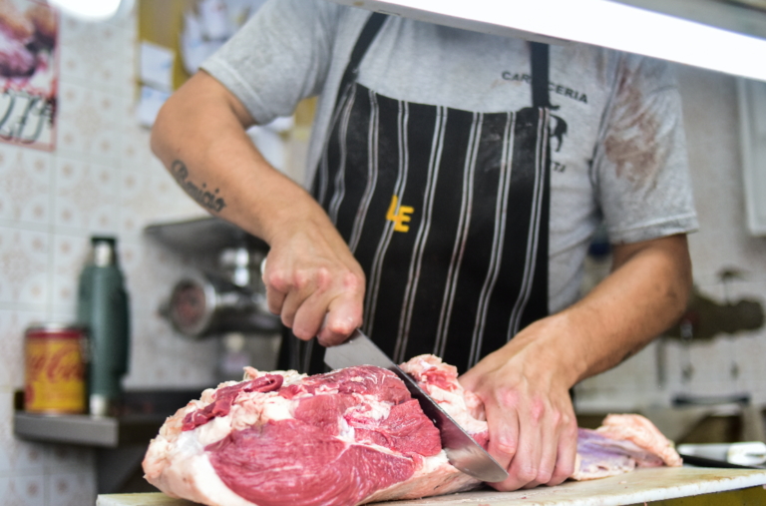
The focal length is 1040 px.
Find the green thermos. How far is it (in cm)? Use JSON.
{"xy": [105, 324], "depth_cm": 193.3}
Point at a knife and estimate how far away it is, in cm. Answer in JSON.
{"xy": [430, 407], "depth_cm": 112.5}
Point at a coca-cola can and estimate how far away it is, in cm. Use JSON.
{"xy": [55, 368], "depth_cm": 183.7}
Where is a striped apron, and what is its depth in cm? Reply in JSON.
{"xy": [438, 218], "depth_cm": 137.1}
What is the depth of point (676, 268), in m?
1.40
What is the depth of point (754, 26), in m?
1.08
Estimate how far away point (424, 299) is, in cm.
137.3
